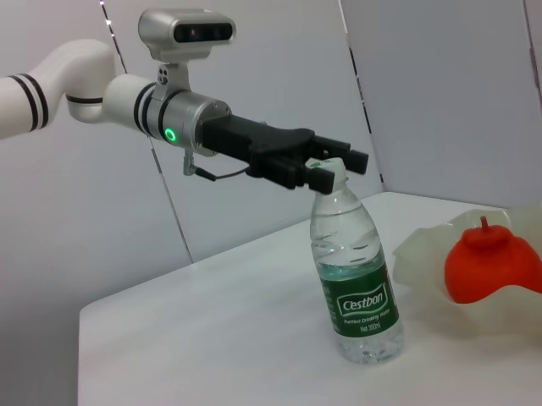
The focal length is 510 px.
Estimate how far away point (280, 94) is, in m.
0.957
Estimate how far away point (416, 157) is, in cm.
90.1
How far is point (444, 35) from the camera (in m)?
0.742
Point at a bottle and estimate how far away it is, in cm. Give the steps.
Pixel: (347, 247)
Endpoints: (323, 161), (377, 362)
Span in the image = √((377 - 323)² + (362 - 161)²) = 208 px
True span ≈ 18.3 cm
Distance from the camera = focal length · true span / span in the image = 510 · 18.3 / 208 = 44.9 cm
